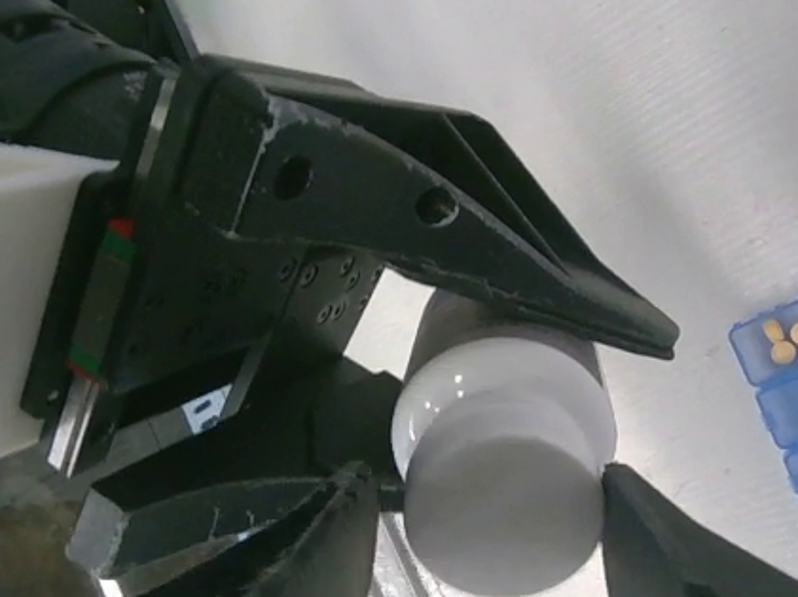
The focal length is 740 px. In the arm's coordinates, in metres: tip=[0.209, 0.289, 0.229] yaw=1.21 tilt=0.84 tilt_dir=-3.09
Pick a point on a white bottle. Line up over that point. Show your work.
White bottle: at (503, 425)
Going straight down, the gripper lands at: (488, 475)
Gap right in the image ~ 0.007 m
Gap up in the image ~ 0.011 m
Image right, in the arm's axes = (cos(yaw), sin(yaw)) = (cos(1.21), sin(1.21)) = (0.353, 0.936)
Image up, in the arm's axes = (-sin(yaw), cos(yaw)) = (-0.936, 0.353)
Move = gap right * image right + gap up * image up = 0.007 * (0.353, 0.936) + 0.011 * (-0.936, 0.353) = (-0.008, 0.010) m
Target = tip + move = (0.209, 0.289) + (-0.008, 0.010) = (0.201, 0.299) m
Length of the move = sqrt((-0.008)**2 + 0.010**2) = 0.013 m
Lined up before the move (within 0.02 m)? 0.013 < 0.02, so yes
